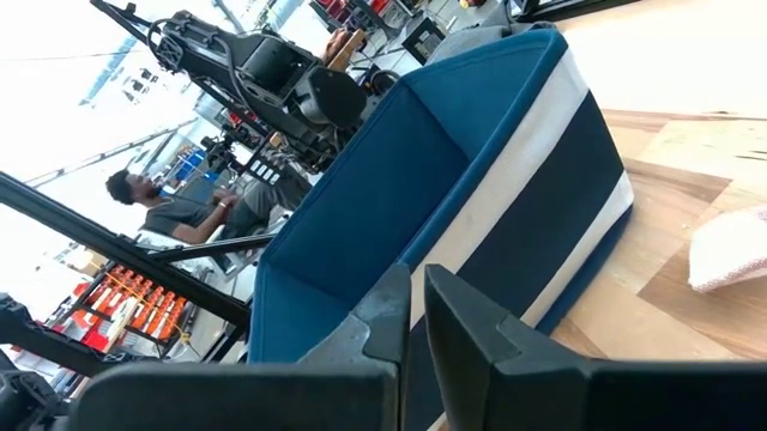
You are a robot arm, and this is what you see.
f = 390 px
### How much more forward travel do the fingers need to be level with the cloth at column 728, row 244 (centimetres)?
Approximately 8.2 centimetres.

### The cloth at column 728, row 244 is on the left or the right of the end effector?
The answer is right.

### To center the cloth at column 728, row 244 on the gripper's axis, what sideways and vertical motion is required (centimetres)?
Shift 16.4 centimetres right and 2.7 centimetres down.

